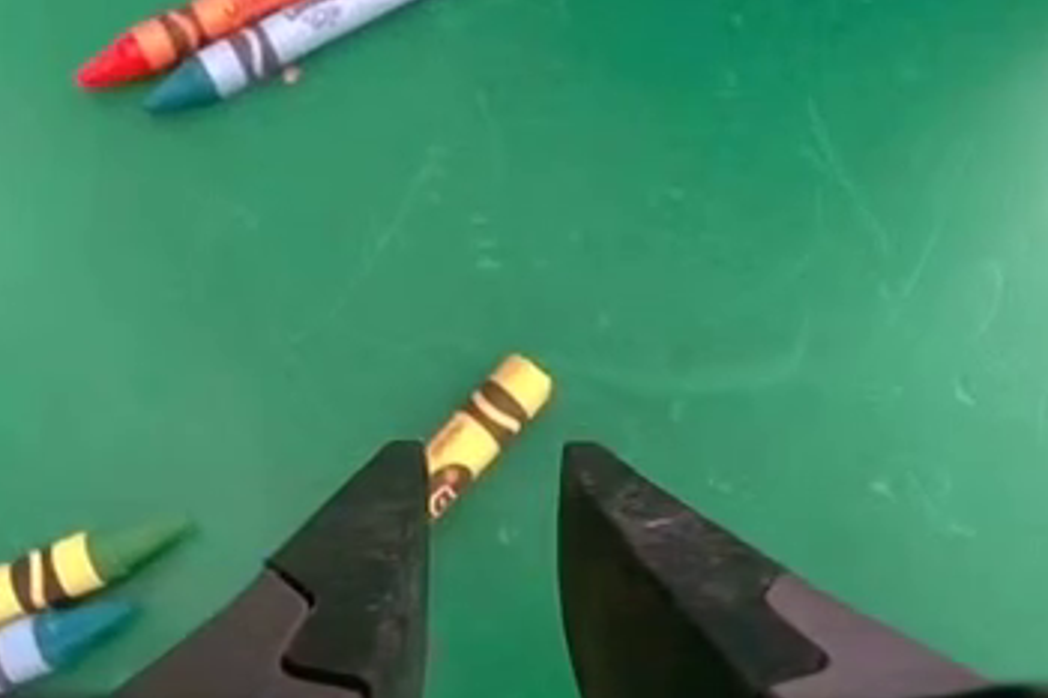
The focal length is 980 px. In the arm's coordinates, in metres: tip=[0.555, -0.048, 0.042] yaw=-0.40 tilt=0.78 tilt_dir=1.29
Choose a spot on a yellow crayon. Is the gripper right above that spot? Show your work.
Yellow crayon: pixel (489, 417)
Spot straight below the gripper: (519, 555)
Gap right in the image ≈ -0.004 m
Gap up in the image ≈ 0.019 m
Image right, in the arm's axes = (cos(yaw), sin(yaw)) = (cos(-0.40), sin(-0.40)) = (0.921, -0.389)
Image up, in the arm's axes = (-sin(yaw), cos(yaw)) = (0.389, 0.921)
Move = gap right × image right + gap up × image up = -0.004 × (0.921, -0.389) + 0.019 × (0.389, 0.921) = (0.004, 0.019) m
Goal = tip + move = (0.555, -0.048) + (0.004, 0.019) = (0.559, -0.029) m
Distance to move = √(0.004² + 0.019²) = 0.019 m
Lined up (within 0.02 m)? 0.019 < 0.02, so yes
